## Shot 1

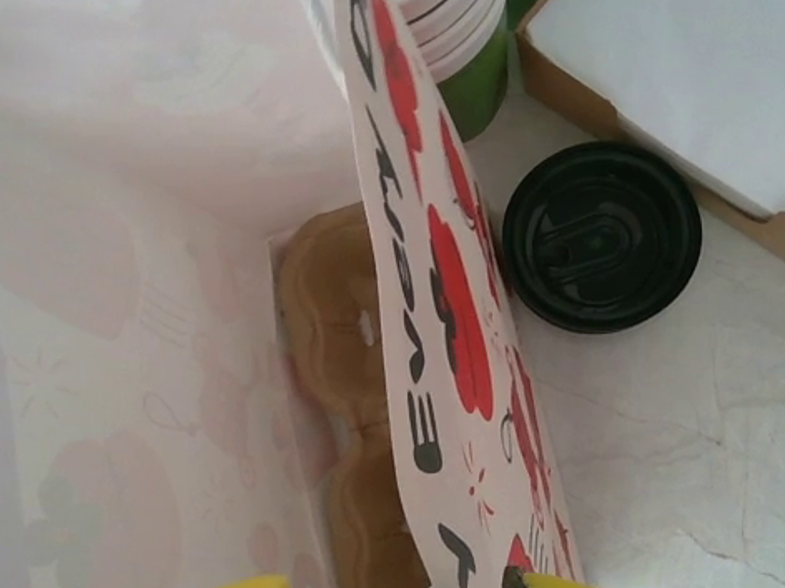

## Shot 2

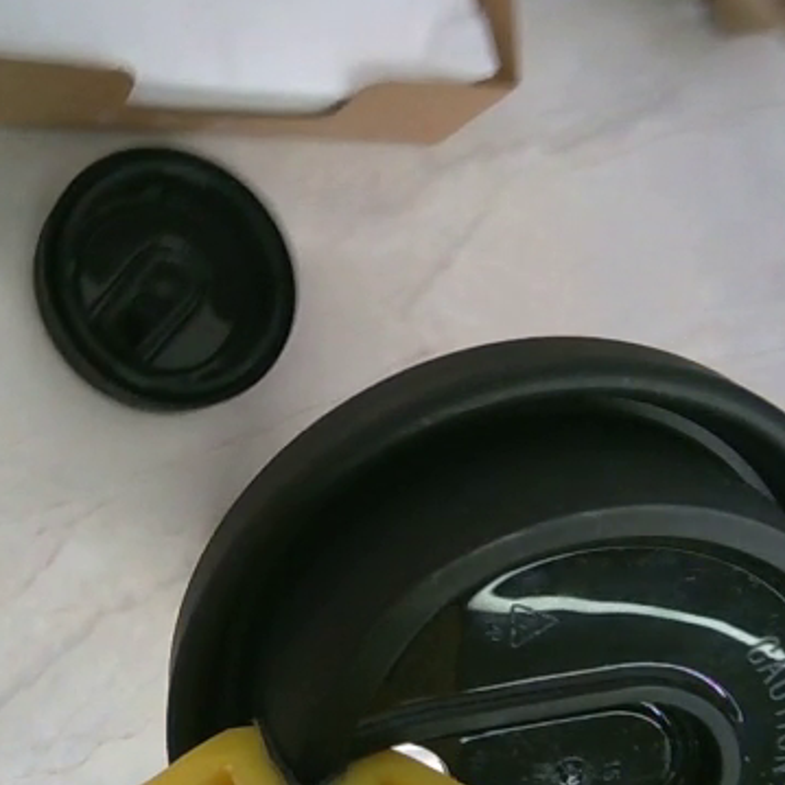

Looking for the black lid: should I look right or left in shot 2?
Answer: left
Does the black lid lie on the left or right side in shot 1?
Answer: right
